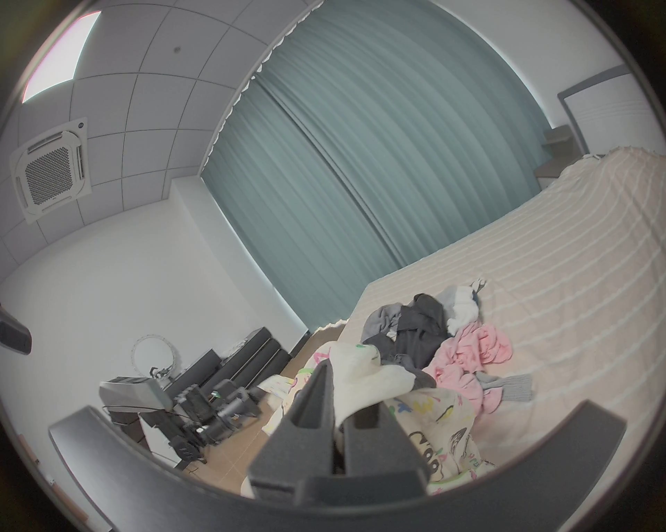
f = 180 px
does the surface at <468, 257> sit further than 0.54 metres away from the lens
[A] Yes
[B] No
A
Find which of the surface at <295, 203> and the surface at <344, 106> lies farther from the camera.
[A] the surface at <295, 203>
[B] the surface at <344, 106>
A
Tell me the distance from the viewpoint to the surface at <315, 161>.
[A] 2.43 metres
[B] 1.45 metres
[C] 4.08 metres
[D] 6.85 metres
B
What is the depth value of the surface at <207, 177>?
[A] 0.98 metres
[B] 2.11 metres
B
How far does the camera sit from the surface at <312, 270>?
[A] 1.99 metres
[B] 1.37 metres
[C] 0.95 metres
A
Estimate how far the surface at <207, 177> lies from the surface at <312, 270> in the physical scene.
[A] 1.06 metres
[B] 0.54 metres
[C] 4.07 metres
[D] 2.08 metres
D
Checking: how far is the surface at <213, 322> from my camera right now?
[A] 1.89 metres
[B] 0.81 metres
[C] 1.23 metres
A
